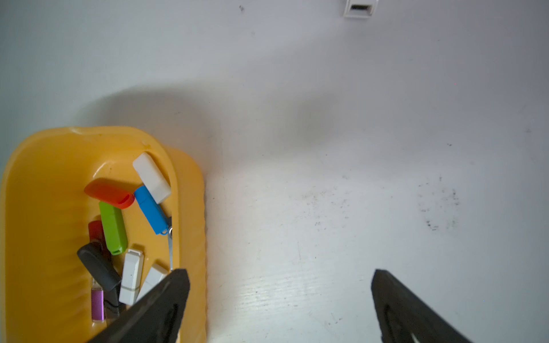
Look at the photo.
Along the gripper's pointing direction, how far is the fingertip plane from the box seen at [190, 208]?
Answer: 7.1cm.
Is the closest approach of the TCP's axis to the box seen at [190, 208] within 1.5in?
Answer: No.
